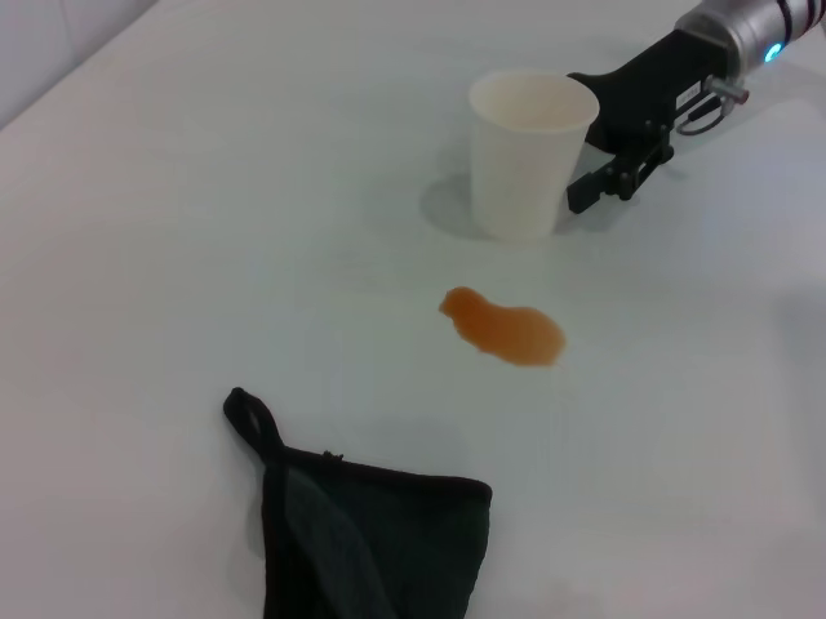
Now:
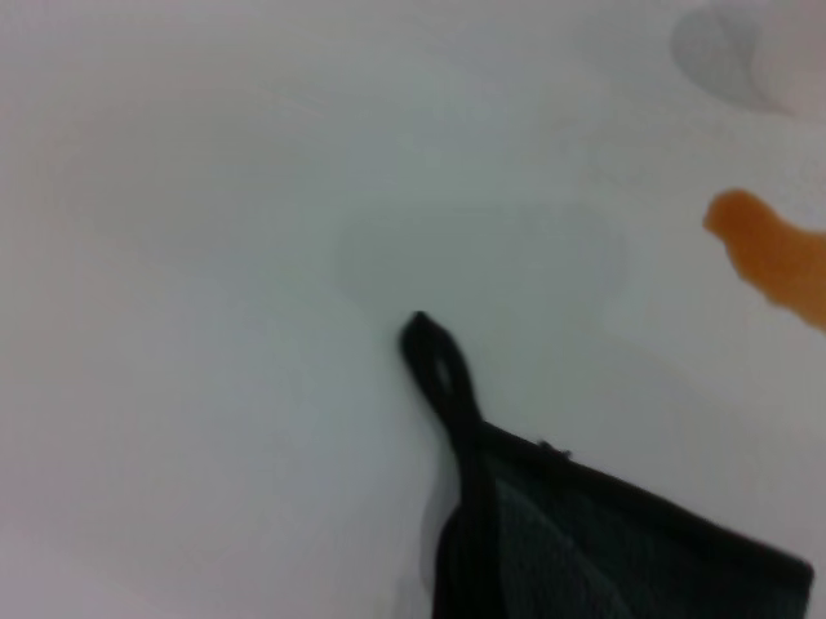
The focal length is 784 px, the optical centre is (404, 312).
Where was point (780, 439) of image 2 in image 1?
[485, 429]
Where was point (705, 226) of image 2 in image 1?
[440, 310]
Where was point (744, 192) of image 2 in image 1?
[466, 289]
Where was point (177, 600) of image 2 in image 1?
[84, 567]
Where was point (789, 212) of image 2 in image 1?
[494, 297]
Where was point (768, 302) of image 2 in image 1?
[480, 351]
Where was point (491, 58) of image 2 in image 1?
[297, 216]
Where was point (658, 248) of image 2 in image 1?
[410, 325]
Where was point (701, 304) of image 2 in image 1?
[437, 356]
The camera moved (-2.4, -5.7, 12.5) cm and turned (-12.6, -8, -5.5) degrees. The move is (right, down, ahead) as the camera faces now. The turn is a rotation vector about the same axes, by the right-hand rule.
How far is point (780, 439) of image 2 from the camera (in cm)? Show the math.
Same point in image 1: (485, 429)
Lens distortion: small
Without the rotation = (485, 429) rotated by (12.6, 8, 5.5) degrees = (593, 269)
Shift in x = 593 - 780 = -187 px
Pixels from centre = 593 - 404 = 189 px
Depth = (focal length · move right - pixels from centre · move ahead) / shift = (784 · (-2.4) - 189 · 12.5) / (-187) = (-1881.6 - 2362.5) / (-187) = -4244.1 / (-187) = 22.7 cm
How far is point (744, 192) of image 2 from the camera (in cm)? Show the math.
Same point in image 1: (466, 289)
Lens distortion: small
Without the rotation = (466, 289) rotated by (12.6, 8, 5.5) degrees = (593, 122)
Shift in x = 593 - 744 = -151 px
Pixels from centre = 593 - 404 = 189 px
Depth = (focal length · move right - pixels from centre · move ahead) / shift = (784 · (-2.4) - 189 · 12.5) / (-151) = (-1881.6 - 2362.5) / (-151) = -4244.1 / (-151) = 28.1 cm
